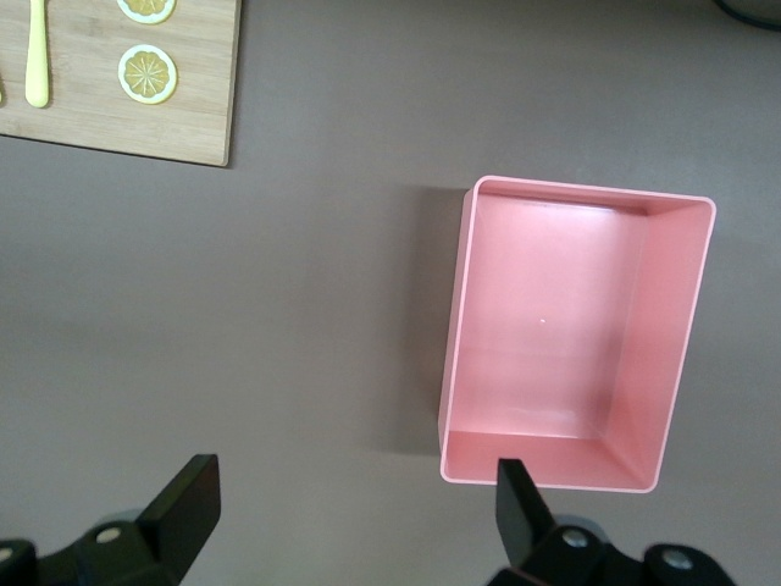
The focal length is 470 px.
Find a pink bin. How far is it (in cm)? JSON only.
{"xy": [579, 277], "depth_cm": 56.8}
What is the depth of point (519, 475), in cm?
13.5
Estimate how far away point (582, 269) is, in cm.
56.6
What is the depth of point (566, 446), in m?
0.59
